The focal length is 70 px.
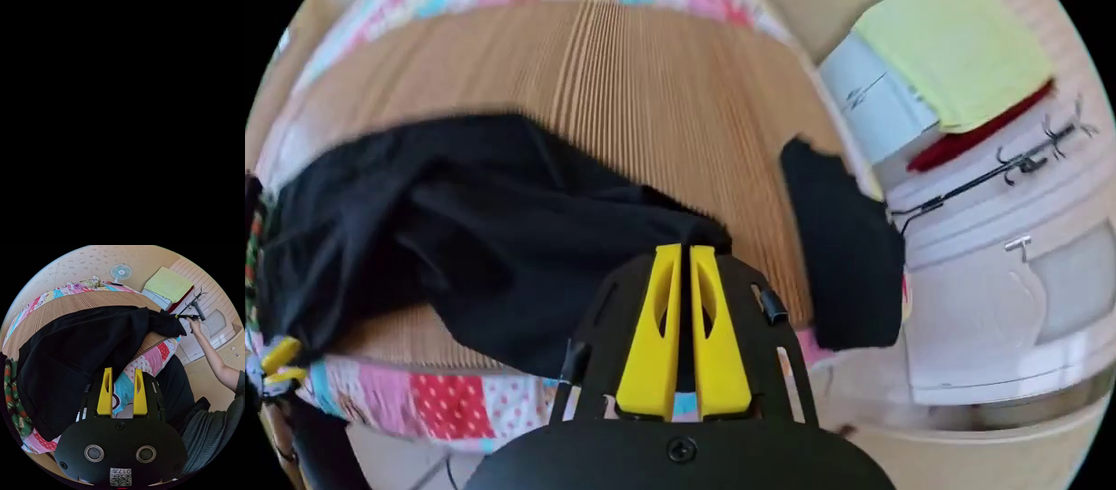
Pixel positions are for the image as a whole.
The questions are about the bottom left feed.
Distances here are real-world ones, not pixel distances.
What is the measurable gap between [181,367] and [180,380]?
0.290 ft

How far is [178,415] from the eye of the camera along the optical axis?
0.826ft

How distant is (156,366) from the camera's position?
32.2 centimetres

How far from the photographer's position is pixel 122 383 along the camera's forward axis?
9.48 inches

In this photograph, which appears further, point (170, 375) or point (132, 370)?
point (170, 375)

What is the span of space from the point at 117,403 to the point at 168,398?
0.300 meters

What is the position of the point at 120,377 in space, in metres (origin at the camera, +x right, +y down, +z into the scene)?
(-0.010, 0.025, 0.246)

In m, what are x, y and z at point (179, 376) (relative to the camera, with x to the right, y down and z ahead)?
(0.327, 0.037, 0.344)

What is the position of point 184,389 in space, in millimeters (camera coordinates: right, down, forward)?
(338, 104, 305)

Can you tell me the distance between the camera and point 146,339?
1.144ft

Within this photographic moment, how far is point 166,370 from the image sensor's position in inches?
15.68

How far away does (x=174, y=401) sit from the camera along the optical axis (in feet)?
1.008

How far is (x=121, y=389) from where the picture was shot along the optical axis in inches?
9.18

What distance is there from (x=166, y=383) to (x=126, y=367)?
0.280 m

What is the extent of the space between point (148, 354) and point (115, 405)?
0.840 feet

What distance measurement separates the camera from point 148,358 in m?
0.307

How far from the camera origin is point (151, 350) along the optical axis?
0.332 metres

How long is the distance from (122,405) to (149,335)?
38.2 cm

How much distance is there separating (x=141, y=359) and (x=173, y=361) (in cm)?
25.4
